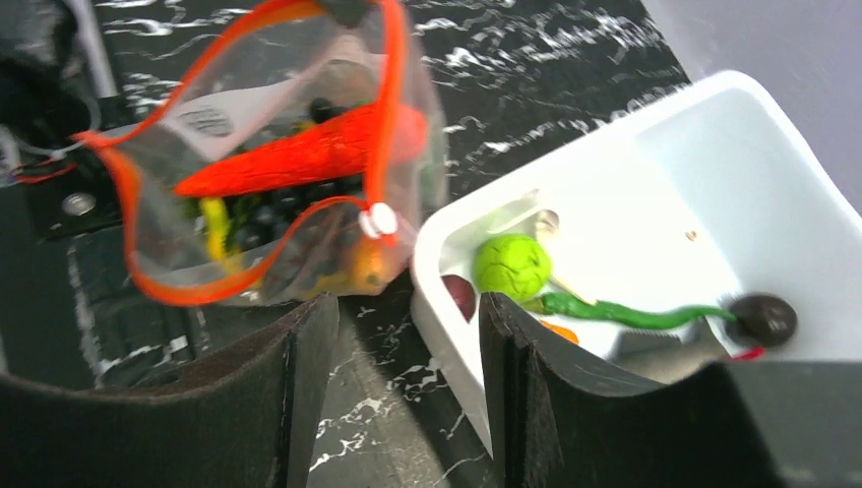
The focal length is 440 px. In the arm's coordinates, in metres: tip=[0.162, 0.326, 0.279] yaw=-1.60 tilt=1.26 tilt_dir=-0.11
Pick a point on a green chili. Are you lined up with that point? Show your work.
Green chili: at (552, 304)
Going straight down, the gripper lands at: (345, 375)
Gap right in the image ≈ 0.194 m
Gap up in the image ≈ 0.067 m
Image right, in the arm's axes = (cos(yaw), sin(yaw)) = (cos(-1.60), sin(-1.60)) = (-0.029, -1.000)
Image up, in the arm's axes = (-sin(yaw), cos(yaw)) = (1.000, -0.029)
Move = gap right × image right + gap up × image up = 0.194 × (-0.029, -1.000) + 0.067 × (1.000, -0.029) = (0.061, -0.196) m
New position = tip + move = (0.162, 0.326) + (0.061, -0.196) = (0.223, 0.130) m
Length of the move = √(0.061² + (-0.196)²) = 0.205 m
Lined up (within 0.02 m)? 0.205 ≥ 0.02, so no
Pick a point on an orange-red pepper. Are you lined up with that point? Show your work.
Orange-red pepper: at (321, 155)
Going straight down, the gripper lands at: (345, 375)
Gap right in the image ≈ -0.034 m
Gap up in the image ≈ 0.093 m
Image right, in the arm's axes = (cos(yaw), sin(yaw)) = (cos(-1.60), sin(-1.60)) = (-0.029, -1.000)
Image up, in the arm's axes = (-sin(yaw), cos(yaw)) = (1.000, -0.029)
Move = gap right × image right + gap up × image up = -0.034 × (-0.029, -1.000) + 0.093 × (1.000, -0.029) = (0.094, 0.031) m
New position = tip + move = (0.162, 0.326) + (0.094, 0.031) = (0.256, 0.357) m
Length of the move = √(0.094² + 0.031²) = 0.099 m
Lined up (within 0.02 m)? 0.099 ≥ 0.02, so no
